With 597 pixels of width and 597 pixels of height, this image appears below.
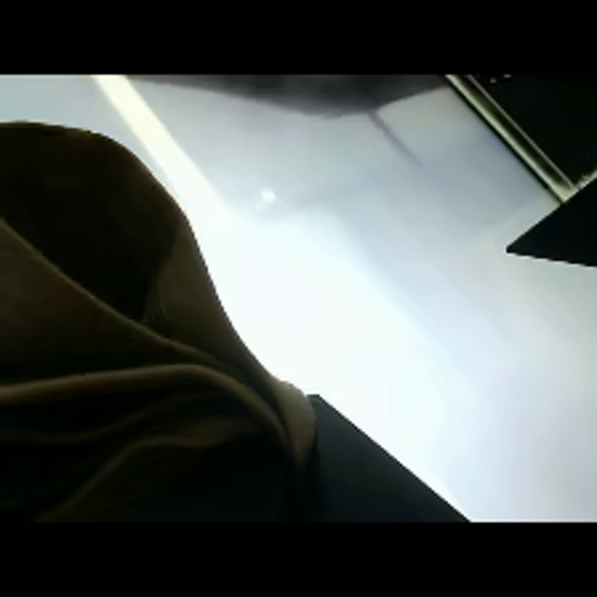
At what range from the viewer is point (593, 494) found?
45.8cm

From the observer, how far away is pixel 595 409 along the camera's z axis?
1.684 ft

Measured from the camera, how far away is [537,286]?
22.63 inches
